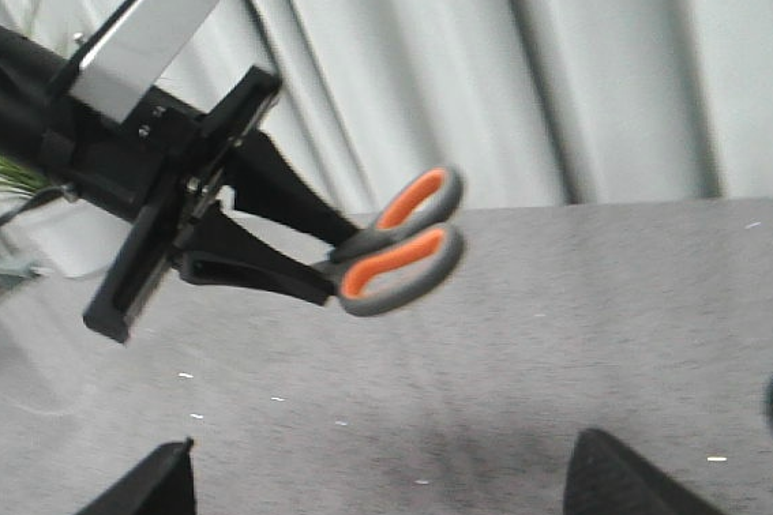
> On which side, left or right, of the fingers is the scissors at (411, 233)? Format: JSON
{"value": "right"}
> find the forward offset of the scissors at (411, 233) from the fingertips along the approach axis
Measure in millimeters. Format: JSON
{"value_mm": 203}
